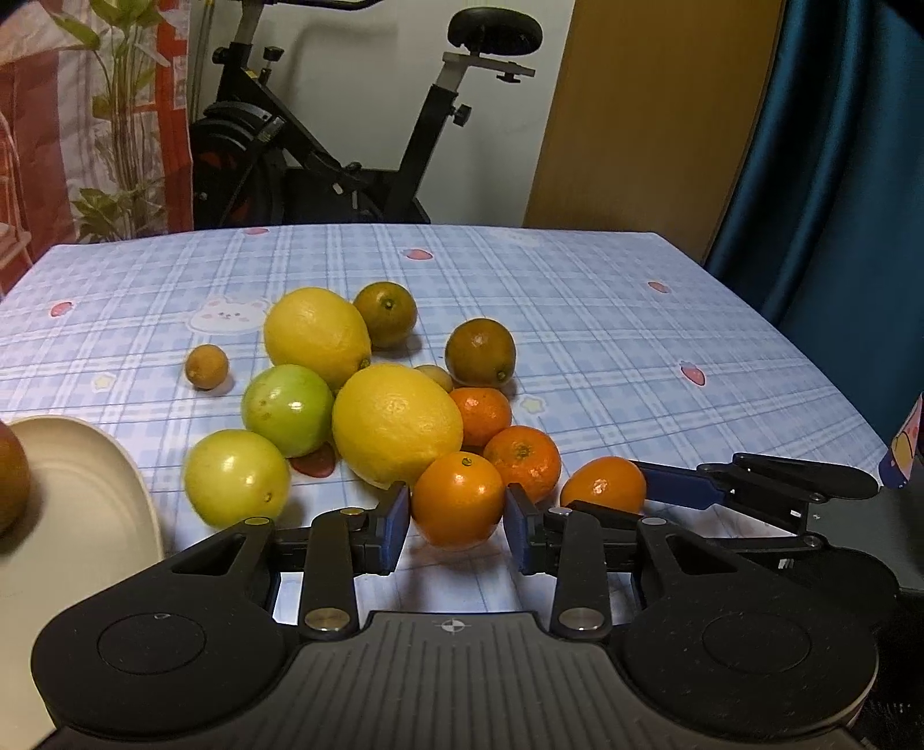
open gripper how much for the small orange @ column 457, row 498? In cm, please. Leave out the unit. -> 3.1
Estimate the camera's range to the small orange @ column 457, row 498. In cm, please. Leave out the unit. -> 13.7
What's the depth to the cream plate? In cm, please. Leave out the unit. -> 14.7
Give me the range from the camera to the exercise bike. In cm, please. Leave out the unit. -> 87.0
